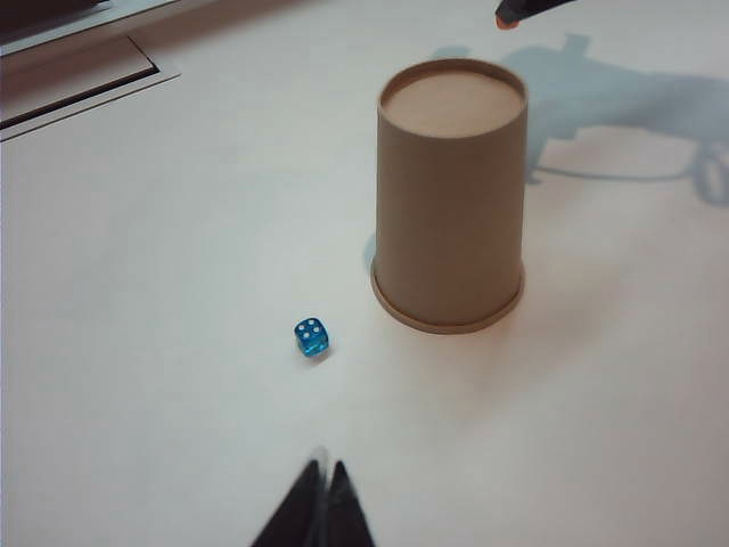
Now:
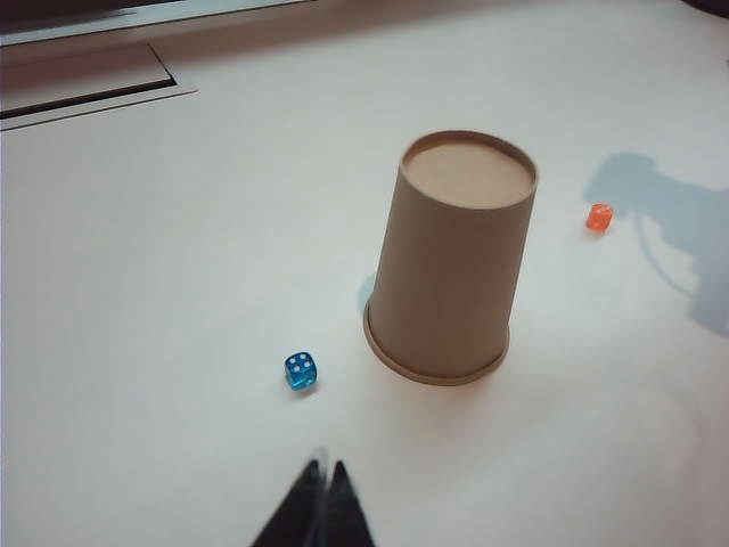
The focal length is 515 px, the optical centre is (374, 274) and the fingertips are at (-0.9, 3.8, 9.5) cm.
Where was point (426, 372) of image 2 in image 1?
[441, 322]
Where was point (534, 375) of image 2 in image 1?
[555, 308]
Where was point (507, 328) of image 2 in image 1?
[520, 264]
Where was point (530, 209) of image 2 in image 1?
[524, 129]
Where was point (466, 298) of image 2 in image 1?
[469, 235]
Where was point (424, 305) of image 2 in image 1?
[426, 251]
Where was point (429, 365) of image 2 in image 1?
[443, 314]
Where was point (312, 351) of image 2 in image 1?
[320, 316]
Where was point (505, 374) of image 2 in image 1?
[523, 311]
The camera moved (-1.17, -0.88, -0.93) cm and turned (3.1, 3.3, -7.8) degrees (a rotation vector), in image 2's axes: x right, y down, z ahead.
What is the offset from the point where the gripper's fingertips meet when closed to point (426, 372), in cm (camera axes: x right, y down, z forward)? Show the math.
Match in image 1: (441, 322)
Lens distortion: small
With the camera's turn undone = (441, 322) rotated by (-3.1, -3.3, 7.8) degrees = (402, 357)
Shift in x = 402 - 426 = -24 px
Pixels from centre = 402 - 374 = 28 px
Depth = (focal length * move right - pixels from centre * move ahead) / shift = (515 * (-1.17) - 28 * (-0.93)) / (-24) = (-602.55 - (-26.04)) / (-24) = -576.51 / (-24) = 24.0 cm
Right of the camera = (x - centre x) * depth / focal length = (426 - 374) * 24.0 / 515 = 2.4 cm
Down from the camera = (y - centre y) * depth / focal length = (372 - 274) * 24.0 / 515 = 4.6 cm
Offset = (right, down, depth) - fingertips = (2.4, 4.6, 24.0) - (-0.9, 3.8, 9.5) = (3.3, 0.8, 14.5) cm
Would the fingertips close on that exact spot? no
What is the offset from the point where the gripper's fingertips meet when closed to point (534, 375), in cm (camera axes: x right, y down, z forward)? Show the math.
Match in image 1: (555, 308)
Lens distortion: small
With the camera's turn undone = (555, 308) rotated by (-3.1, -3.3, 7.8) degrees = (515, 357)
Shift in x = 515 - 534 = -19 px
Pixels from centre = 515 - 374 = 141 px
Depth = (focal length * move right - pixels from centre * move ahead) / shift = (515 * (-1.17) - 141 * (-0.93)) / (-19) = (-602.55 - (-131.13)) / (-19) = -471.42 / (-19) = 24.8 cm
Right of the camera = (x - centre x) * depth / focal length = (534 - 374) * 24.8 / 515 = 7.7 cm
Down from the camera = (y - centre y) * depth / focal length = (375 - 274) * 24.8 / 515 = 4.9 cm
Offset = (right, down, depth) - fingertips = (7.7, 4.9, 24.8) - (-0.9, 3.8, 9.5) = (8.6, 1.1, 15.3) cm
Would the fingertips close on that exact spot? no
